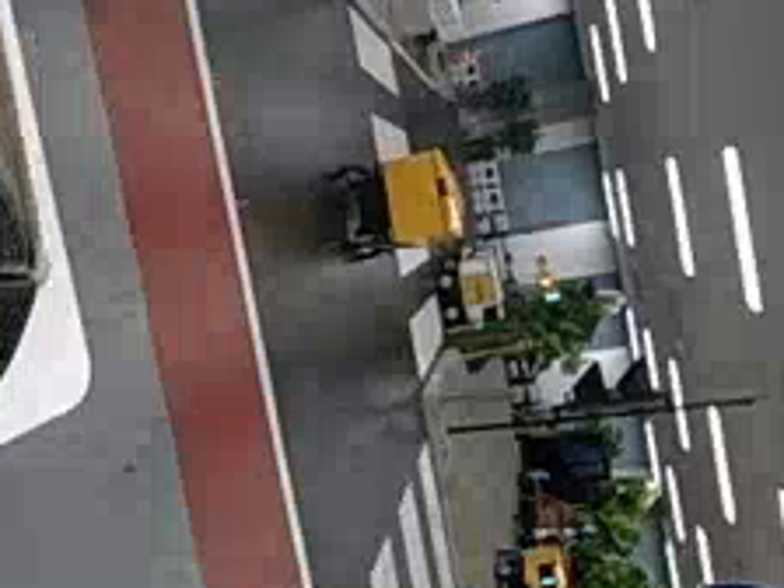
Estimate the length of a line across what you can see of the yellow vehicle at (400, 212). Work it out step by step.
Real span ≈ 53.3 cm
Edges: (392, 164), (406, 247)
Span in the image = √((406 - 392)² + (247 - 164)²) = 84 px
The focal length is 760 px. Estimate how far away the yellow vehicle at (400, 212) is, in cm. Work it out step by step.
Depth = focal length × real span / span in the image = 760 × 53.3 / 84 = 482.2 cm
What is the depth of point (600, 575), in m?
9.78
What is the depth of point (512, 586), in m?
8.58
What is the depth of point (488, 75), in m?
14.70
